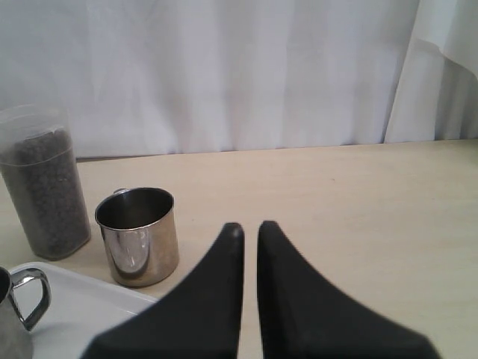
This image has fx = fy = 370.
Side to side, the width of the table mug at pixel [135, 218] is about 7.6 cm.
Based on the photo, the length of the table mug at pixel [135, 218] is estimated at 10.9 cm.
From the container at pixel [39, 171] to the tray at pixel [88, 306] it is 15.0 cm.
